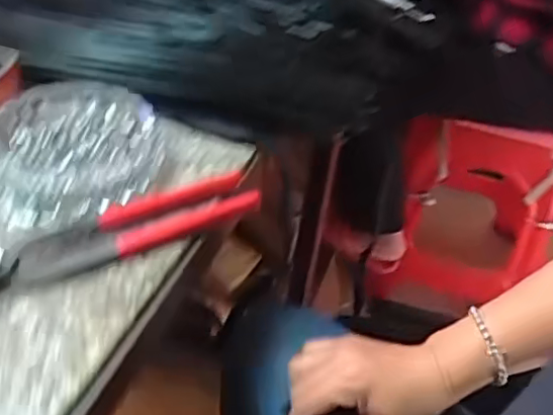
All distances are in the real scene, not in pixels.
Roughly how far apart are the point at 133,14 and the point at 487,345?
38.8 centimetres

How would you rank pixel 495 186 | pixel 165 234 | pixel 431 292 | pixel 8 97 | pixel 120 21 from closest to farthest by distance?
1. pixel 165 234
2. pixel 8 97
3. pixel 120 21
4. pixel 431 292
5. pixel 495 186

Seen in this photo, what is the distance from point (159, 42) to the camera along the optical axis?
51.3 cm

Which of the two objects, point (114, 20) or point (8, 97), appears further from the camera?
point (114, 20)

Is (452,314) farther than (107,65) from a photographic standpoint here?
Yes

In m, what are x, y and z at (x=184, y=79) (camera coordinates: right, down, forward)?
(-0.074, -0.103, 0.496)

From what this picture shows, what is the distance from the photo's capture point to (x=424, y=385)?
17.32 inches

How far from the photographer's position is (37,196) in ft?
1.298

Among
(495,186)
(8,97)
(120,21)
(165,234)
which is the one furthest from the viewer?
(495,186)

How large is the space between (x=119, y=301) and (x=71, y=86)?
0.656 feet

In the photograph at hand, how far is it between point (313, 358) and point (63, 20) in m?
0.341

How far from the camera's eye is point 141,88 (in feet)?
1.580

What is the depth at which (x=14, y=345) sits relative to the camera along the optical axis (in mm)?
324

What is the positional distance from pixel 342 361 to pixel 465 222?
1391 mm

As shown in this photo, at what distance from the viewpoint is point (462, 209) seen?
1.702 m

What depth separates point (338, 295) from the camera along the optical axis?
135.8cm

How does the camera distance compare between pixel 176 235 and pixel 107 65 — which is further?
pixel 107 65

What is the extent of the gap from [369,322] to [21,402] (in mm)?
1083

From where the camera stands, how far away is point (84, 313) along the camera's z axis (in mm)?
347

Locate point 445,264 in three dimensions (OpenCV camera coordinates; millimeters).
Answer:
(383, 130, 1415)

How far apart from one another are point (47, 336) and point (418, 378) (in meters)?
0.253

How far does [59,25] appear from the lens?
50.1 cm

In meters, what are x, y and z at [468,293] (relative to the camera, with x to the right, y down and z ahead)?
(0.428, 0.190, 1.391)
